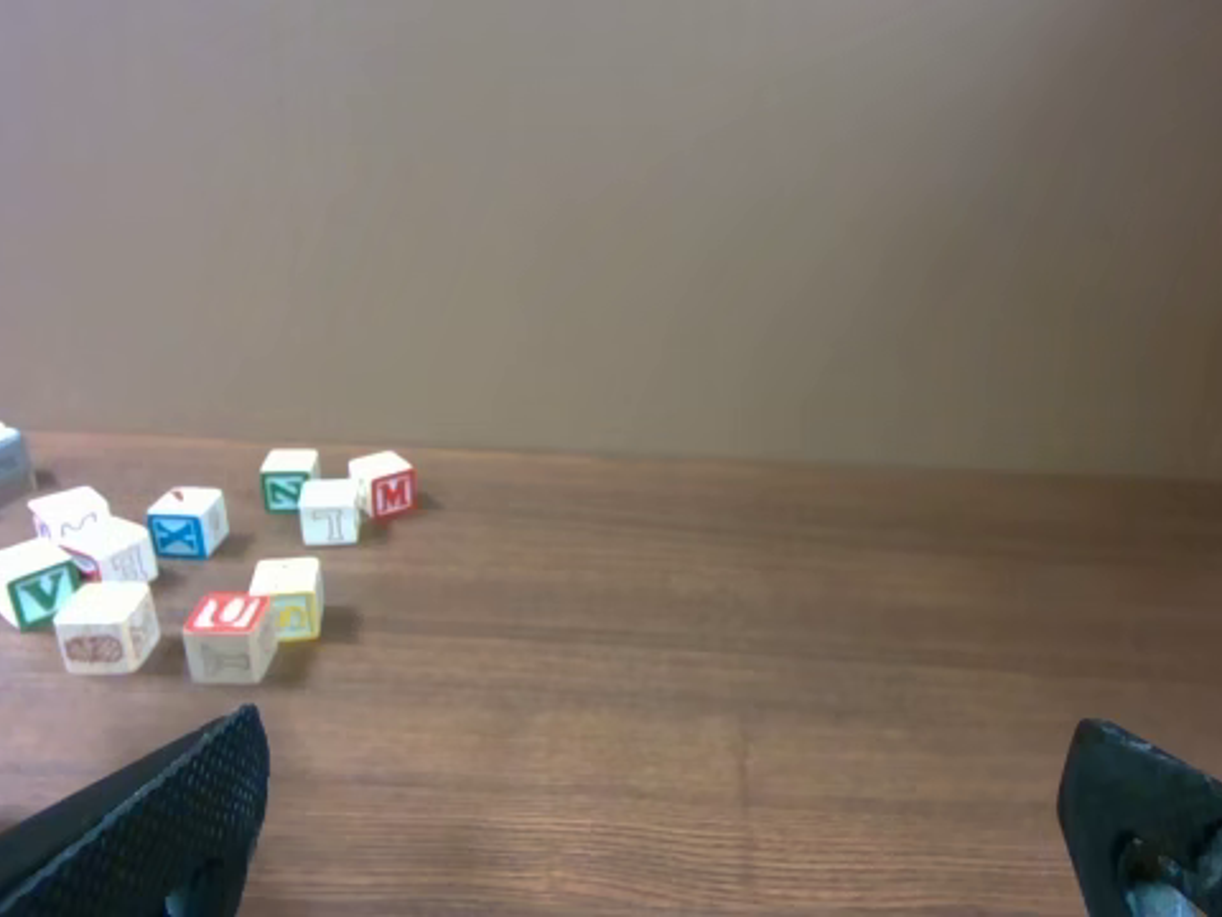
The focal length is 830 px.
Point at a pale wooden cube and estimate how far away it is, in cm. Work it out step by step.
Position in the image: (108, 632)
Edge pixels: (106, 582), (106, 673)
Size in pixels = 673 − 582 = 91 px
Actual size ≈ 4.2 cm
Depth = focal length × actual size / size in pixels = 830 × 4.2 / 91 = 38.3 cm
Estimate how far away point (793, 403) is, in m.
0.640
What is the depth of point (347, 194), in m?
0.559
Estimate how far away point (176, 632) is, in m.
0.408
